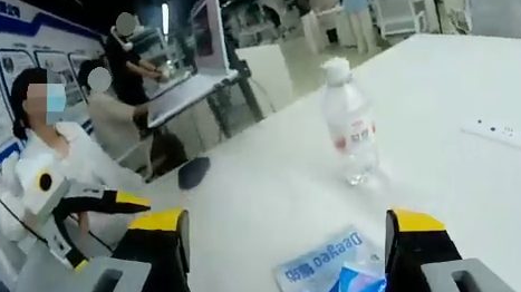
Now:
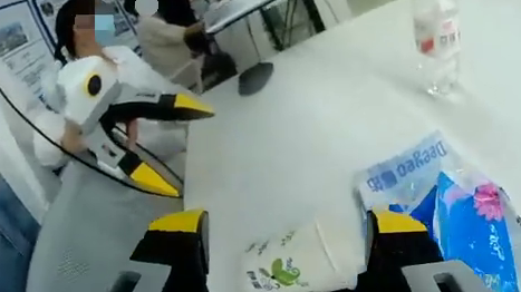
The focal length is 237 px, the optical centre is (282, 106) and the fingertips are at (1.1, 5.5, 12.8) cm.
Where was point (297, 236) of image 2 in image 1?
out of view
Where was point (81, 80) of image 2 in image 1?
[34, 177]
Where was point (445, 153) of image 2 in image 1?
[361, 242]
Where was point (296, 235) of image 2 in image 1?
out of view
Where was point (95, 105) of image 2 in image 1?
[47, 199]
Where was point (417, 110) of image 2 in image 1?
[337, 201]
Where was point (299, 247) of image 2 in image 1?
out of view
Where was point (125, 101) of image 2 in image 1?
[74, 196]
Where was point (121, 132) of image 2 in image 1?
[73, 219]
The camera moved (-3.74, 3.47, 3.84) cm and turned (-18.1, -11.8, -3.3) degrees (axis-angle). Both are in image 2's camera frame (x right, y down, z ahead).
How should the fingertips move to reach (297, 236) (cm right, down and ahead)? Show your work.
Same point in image 1: out of view, so can't triangulate
Depth by eye ≈ 14.2 cm
Right of the camera ≈ 1.0 cm
Down from the camera ≈ 8.8 cm
Offset = (right, down, depth) - fingertips = (1.0, 8.8, 14.2) - (1.1, 5.5, 12.8) = (-0.1, 3.3, 1.4) cm
Between the fingers? no
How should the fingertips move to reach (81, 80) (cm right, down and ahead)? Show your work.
Same point in image 1: (34, 177)
Lens distortion: too large to triangulate
Depth by eye ≈ 18.4 cm
Right of the camera ≈ -21.5 cm
Down from the camera ≈ -2.8 cm
Offset = (right, down, depth) - fingertips = (-21.5, -2.8, 18.4) - (1.1, 5.5, 12.8) = (-22.6, -8.3, 5.6) cm
Between the fingers? no
